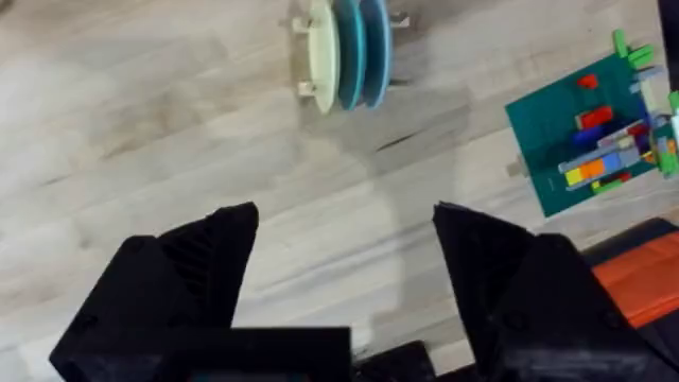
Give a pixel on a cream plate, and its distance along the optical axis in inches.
x=321, y=53, 15 inches
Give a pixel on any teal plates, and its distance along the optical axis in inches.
x=361, y=48, 13 inches
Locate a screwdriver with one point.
not in frame
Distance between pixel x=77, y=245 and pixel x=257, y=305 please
9 inches
